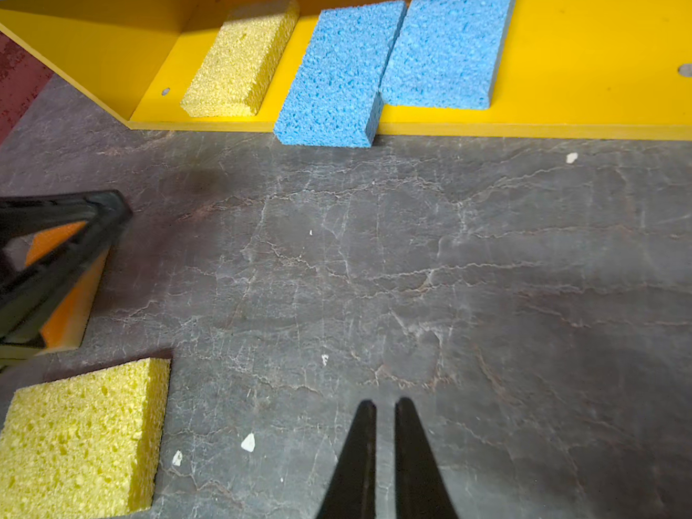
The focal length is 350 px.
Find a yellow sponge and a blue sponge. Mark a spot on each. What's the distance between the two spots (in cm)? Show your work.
Yellow sponge: at (226, 91), depth ~ 29.8 cm
Blue sponge: at (446, 52), depth ~ 23.9 cm
Offset across the image ~ 17.5 cm
Depth offset = 29.8 - 23.9 = 5.9 cm
Distance = sqrt(offset across the image**2 + depth offset**2) = sqrt(17.5**2 + 5.9**2) = 18.5 cm
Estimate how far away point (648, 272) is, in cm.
17.3
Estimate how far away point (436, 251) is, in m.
0.211
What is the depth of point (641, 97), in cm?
19.7
